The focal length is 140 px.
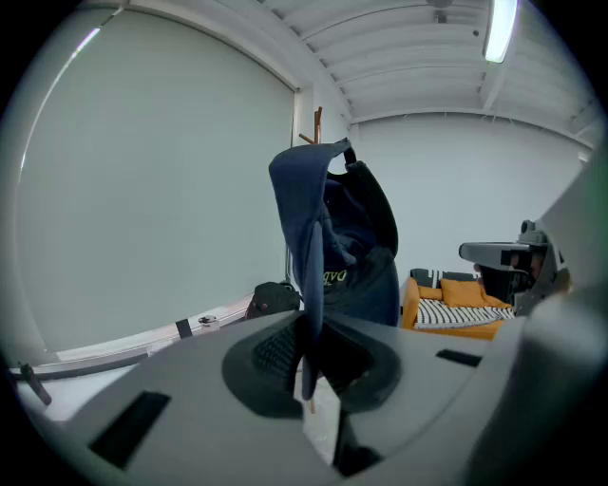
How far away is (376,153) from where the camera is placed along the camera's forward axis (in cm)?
156.1

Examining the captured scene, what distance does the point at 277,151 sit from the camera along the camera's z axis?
3.301 feet

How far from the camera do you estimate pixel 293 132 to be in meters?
1.08

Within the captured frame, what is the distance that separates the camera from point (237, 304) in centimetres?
97.8

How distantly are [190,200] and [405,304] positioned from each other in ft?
6.78

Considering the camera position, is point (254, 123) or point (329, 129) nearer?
point (254, 123)

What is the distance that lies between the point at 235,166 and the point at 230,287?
0.77 metres

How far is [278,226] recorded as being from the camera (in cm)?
114.2

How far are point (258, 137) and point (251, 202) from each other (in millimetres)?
483

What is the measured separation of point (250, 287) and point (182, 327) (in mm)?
515

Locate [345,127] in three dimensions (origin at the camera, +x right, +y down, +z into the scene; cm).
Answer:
(50.6, -147.7, 149.6)

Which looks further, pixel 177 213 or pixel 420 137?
pixel 420 137

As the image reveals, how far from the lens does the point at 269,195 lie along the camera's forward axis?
101.9 centimetres

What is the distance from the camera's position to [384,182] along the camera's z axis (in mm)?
1580

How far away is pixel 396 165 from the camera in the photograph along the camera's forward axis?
1459 mm

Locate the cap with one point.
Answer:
[341, 229]

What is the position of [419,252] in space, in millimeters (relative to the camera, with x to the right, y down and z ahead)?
(1354, 104, 1441)

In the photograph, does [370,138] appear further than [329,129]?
Yes
